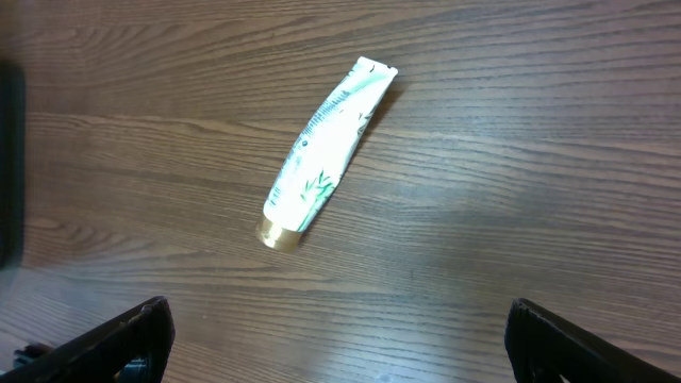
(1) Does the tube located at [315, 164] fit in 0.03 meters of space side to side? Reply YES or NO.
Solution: NO.
